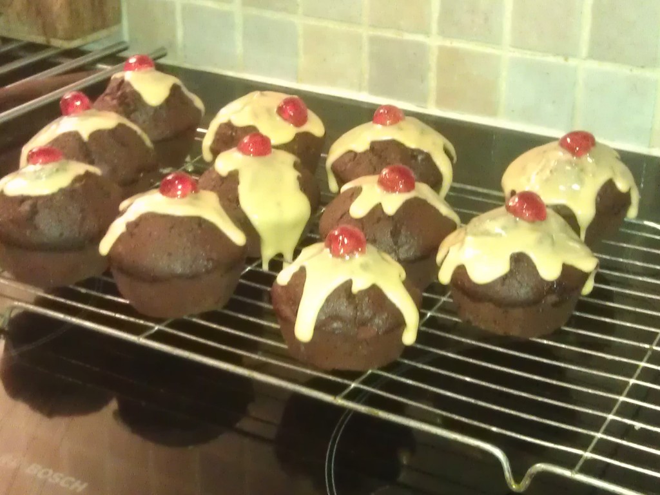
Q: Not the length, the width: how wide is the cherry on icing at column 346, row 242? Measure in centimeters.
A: 2 centimeters
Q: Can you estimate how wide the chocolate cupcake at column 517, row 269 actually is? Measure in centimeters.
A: 8 centimeters
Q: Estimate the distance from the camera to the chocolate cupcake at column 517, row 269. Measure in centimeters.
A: 64 centimeters
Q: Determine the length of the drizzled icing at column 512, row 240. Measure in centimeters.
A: 7 centimeters
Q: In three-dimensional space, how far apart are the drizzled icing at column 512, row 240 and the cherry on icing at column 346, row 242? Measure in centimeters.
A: 9 centimeters
